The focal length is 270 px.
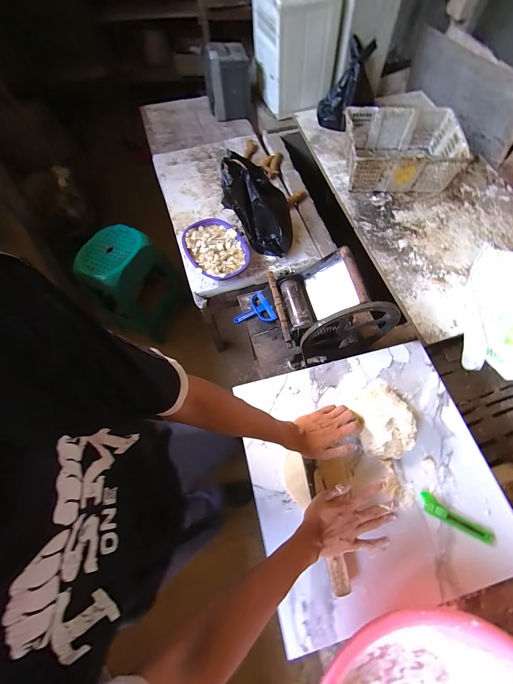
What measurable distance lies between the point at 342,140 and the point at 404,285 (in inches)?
35.61

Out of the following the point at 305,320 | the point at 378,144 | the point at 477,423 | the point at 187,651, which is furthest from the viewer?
the point at 378,144

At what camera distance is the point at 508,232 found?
3.525ft

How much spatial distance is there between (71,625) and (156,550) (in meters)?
0.230

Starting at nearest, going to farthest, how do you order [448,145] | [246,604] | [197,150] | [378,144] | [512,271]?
[246,604] → [512,271] → [448,145] → [378,144] → [197,150]

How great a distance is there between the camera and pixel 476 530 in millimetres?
485

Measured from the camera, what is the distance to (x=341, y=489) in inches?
19.32

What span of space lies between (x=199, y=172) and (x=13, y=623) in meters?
1.569

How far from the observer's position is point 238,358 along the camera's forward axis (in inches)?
60.04

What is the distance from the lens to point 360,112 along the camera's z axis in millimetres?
1195

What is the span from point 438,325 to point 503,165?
0.935 m

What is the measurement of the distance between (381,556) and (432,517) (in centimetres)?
12.8

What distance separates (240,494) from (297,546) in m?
0.925

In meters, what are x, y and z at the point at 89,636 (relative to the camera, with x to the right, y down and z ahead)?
(-0.146, 0.261, 0.244)

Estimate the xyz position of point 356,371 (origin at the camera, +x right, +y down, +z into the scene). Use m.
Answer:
(0.252, 0.073, 0.652)

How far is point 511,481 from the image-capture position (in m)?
0.812

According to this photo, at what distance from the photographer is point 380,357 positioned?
666 millimetres

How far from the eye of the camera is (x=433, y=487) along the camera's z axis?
52.6 centimetres

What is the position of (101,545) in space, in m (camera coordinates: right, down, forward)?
(-0.174, 0.233, 0.316)

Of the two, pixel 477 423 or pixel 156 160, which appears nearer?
pixel 477 423

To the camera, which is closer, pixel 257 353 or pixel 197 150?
pixel 257 353

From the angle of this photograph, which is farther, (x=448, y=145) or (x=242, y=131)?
(x=242, y=131)

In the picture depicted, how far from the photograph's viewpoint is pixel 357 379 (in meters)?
0.639
